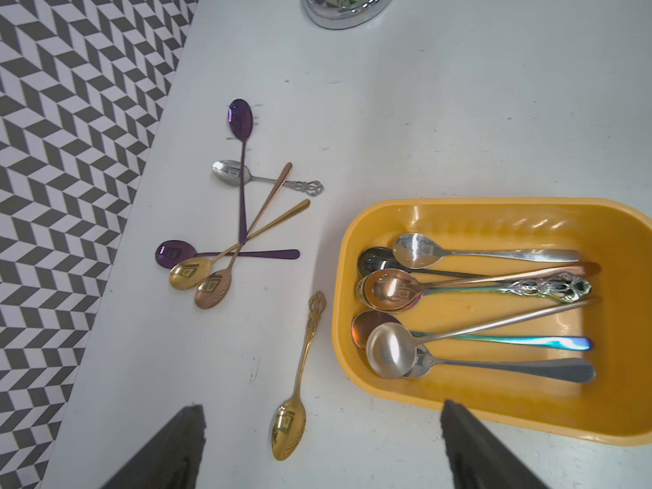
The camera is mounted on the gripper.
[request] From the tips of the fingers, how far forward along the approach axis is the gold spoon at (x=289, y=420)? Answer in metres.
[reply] 0.131 metres
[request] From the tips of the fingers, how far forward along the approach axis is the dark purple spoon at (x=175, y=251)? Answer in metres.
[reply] 0.297 metres
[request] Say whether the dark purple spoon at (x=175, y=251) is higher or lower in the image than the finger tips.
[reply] Higher
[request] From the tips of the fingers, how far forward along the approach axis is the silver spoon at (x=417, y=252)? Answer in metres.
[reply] 0.195 metres
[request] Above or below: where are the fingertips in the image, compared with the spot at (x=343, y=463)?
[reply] Above
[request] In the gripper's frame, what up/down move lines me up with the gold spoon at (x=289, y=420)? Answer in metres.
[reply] Down by 0.205 metres
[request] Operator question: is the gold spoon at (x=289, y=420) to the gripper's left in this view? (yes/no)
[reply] Yes
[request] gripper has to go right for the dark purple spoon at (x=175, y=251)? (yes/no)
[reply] No
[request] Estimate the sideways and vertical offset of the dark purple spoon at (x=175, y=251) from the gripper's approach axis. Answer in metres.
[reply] Left by 0.175 metres; down by 0.109 metres
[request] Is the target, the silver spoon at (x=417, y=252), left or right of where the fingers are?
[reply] Right
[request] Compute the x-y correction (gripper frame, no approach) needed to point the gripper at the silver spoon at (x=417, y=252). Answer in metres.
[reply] Right by 0.116 metres; down by 0.054 metres
